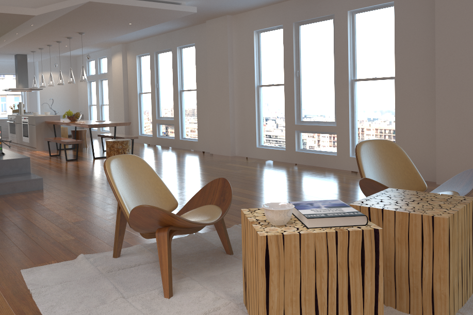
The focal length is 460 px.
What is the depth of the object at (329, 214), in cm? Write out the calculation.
Edges: (296, 217), (363, 214)
Physical span ≈ 32.7 cm
Span in the image = √((363 − 296)² + (217 − 214)²) = 67 px
Depth = focal length × physical span / span in the image = 460 × 32.7 / 67 = 224.5 cm
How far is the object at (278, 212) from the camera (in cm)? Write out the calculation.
Edges: (262, 207), (294, 207)
Physical span ≈ 14.8 cm
Span in the image = 294 − 262 = 32 px
Depth = focal length × physical span / span in the image = 460 × 14.8 / 32 = 212.8 cm
